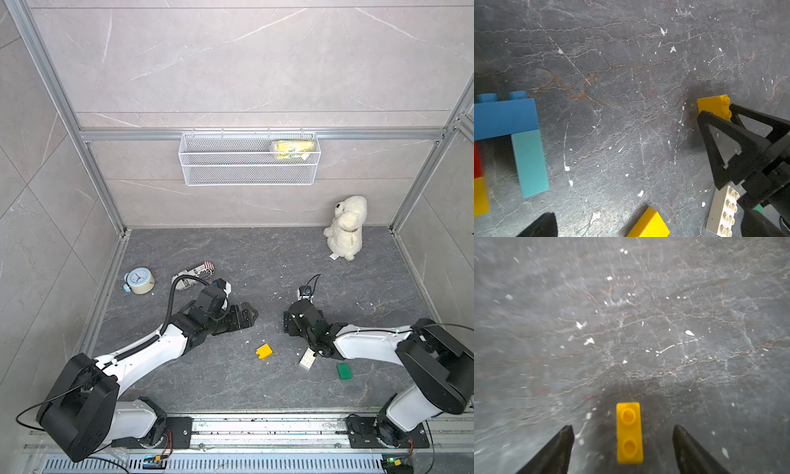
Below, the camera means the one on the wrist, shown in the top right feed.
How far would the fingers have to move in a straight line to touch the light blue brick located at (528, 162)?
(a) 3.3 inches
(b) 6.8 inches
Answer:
(a)
